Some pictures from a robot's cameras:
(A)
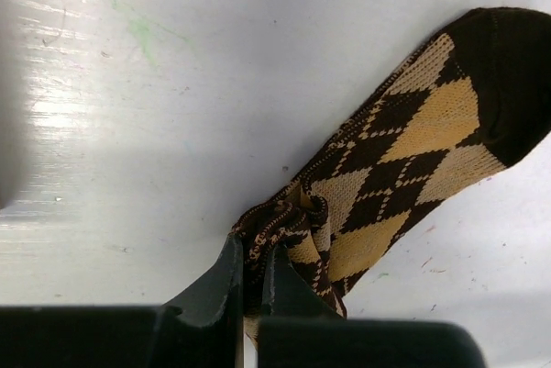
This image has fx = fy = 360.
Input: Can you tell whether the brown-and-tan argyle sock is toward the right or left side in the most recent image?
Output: right
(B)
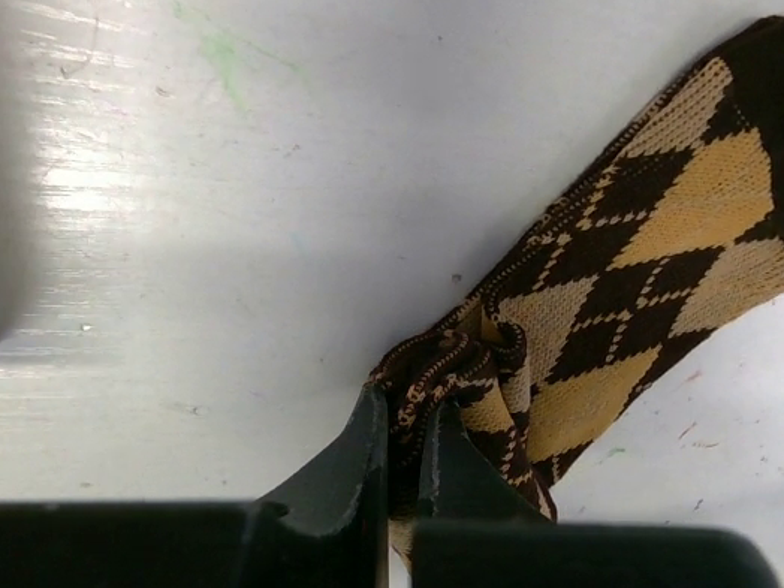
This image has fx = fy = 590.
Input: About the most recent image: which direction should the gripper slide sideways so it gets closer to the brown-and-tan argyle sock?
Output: right
